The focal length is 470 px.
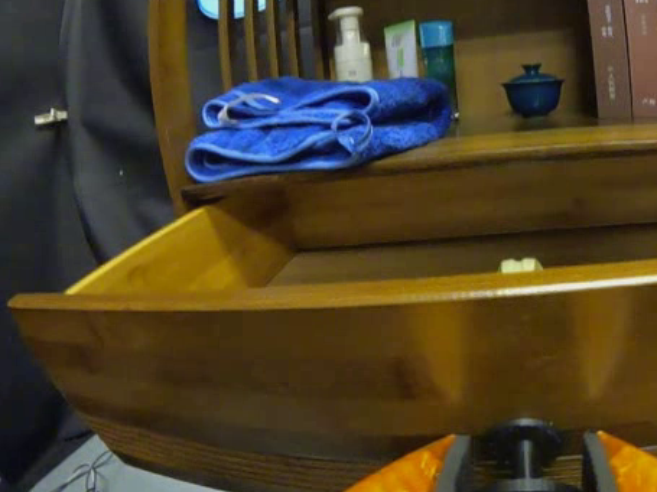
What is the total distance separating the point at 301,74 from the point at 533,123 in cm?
31.9

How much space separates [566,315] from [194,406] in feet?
0.520

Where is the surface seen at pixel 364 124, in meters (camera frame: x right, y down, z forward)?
(0.020, -0.093, 0.315)

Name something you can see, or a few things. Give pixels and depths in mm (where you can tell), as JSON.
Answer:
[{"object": "drawer", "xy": [520, 362], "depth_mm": 127}, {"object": "dark knob", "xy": [521, 473]}]

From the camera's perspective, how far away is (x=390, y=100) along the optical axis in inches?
12.94

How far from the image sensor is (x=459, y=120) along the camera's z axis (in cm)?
57.3

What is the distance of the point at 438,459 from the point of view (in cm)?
12.5

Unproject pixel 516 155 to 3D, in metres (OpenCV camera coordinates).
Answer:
(0.116, -0.068, 0.278)

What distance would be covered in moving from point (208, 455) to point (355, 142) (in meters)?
0.222

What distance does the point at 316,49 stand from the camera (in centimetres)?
62.8

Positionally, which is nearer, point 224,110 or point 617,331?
point 617,331

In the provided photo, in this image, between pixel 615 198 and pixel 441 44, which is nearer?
pixel 615 198

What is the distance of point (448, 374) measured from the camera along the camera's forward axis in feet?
0.449

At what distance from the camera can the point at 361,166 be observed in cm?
31.8

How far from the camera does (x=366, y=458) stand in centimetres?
16.6

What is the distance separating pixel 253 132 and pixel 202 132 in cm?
6.7

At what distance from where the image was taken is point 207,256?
14.37 inches

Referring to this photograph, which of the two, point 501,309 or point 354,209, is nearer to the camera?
point 501,309
